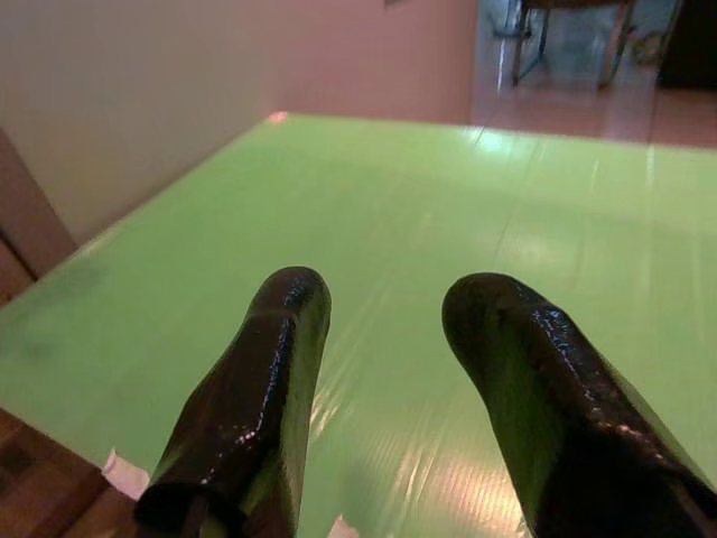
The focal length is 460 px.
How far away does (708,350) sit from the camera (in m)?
0.256

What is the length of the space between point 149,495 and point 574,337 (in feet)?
0.207

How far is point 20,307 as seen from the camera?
14.11 inches

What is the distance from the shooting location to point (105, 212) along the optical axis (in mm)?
446

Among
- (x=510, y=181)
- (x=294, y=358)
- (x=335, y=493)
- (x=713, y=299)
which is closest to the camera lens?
(x=294, y=358)

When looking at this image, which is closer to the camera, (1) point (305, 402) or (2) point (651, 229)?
(1) point (305, 402)

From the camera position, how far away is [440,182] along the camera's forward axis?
16.87 inches

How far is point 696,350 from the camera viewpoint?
256 mm

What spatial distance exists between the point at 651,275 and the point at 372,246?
19.7 cm

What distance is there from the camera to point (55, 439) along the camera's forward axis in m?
0.261

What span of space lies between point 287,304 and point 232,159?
47.7 cm

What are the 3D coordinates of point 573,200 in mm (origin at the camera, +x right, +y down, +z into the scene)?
(181, -54, 381)

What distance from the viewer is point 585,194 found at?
38.6 centimetres

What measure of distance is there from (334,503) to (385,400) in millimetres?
60

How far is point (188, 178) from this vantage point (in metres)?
0.494

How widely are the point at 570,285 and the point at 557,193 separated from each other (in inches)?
4.65

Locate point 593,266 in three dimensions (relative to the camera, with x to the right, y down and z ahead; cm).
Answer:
(16.6, 0.2, 31.8)

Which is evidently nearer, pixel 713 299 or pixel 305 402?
pixel 305 402

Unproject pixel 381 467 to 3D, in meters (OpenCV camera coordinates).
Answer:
(0.012, 0.101, 0.226)

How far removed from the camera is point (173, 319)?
1.069 ft

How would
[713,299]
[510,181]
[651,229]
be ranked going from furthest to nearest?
[510,181]
[651,229]
[713,299]

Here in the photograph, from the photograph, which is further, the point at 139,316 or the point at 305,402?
the point at 139,316

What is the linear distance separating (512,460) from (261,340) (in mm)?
48
